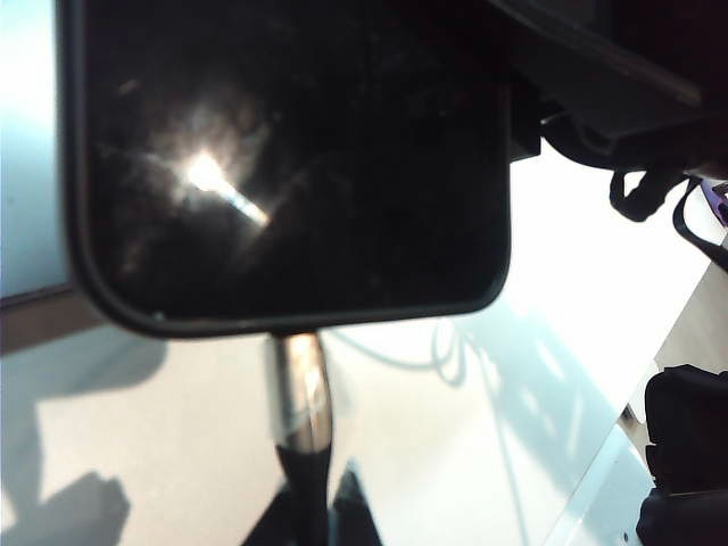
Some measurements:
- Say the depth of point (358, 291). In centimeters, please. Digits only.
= 8.3
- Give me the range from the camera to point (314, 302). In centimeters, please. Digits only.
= 7.9
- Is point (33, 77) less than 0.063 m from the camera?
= nope
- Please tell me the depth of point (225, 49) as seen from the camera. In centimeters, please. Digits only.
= 7.2
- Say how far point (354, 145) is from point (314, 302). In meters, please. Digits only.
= 0.026
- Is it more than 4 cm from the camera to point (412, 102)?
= yep
